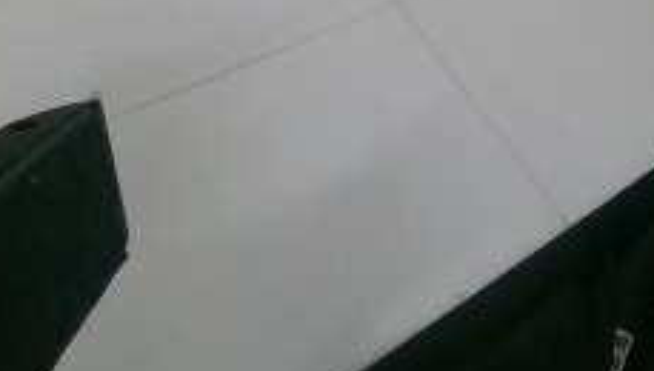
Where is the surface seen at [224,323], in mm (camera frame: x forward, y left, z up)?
(179, 29, -39)

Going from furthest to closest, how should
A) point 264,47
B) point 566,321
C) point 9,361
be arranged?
point 264,47, point 566,321, point 9,361

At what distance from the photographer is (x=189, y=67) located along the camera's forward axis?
8.41 inches

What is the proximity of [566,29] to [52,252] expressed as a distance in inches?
9.04

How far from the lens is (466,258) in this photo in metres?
0.199

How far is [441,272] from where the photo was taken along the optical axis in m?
0.195

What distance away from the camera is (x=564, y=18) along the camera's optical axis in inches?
9.93

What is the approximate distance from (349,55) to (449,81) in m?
0.038

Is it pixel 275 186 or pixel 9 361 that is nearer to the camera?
pixel 9 361

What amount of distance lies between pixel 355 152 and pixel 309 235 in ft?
0.112

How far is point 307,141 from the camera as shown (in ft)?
0.683

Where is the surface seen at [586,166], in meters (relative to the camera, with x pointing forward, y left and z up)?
(0.222, -0.096, 0.007)

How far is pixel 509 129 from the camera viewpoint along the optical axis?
22.3 centimetres

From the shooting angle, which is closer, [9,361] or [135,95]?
[9,361]

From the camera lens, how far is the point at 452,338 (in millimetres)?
188

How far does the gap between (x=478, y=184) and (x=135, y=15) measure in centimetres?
13.1

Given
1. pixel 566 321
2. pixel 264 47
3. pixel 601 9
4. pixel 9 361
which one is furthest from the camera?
pixel 601 9

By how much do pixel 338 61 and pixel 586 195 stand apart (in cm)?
10.2

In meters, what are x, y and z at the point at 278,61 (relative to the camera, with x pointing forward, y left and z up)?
(0.220, 0.017, 0.044)

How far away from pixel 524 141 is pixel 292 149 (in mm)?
85

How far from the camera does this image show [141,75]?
20.9 centimetres

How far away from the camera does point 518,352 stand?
0.192 m

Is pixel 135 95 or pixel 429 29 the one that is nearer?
pixel 135 95
